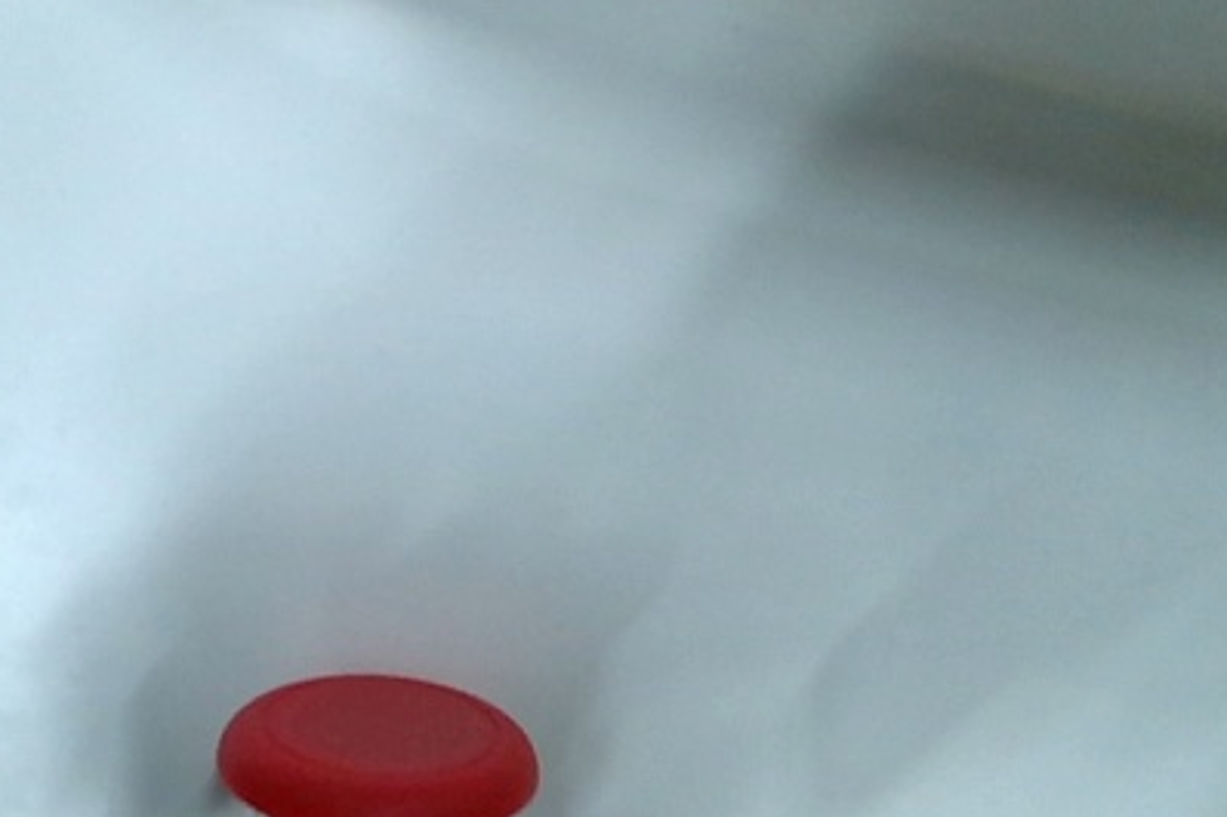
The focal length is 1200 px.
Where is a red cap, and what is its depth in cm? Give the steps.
Location: (386, 769)
Opposite edges: (220, 770), (537, 770)
Size in the image = 537 − 220 = 317 px
Physical size ≈ 4.9 cm
Depth = focal length × physical size / size in the image = 1200 × 4.9 / 317 = 18.5 cm
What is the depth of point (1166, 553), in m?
0.212
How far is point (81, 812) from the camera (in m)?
0.214
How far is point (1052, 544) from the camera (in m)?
0.212
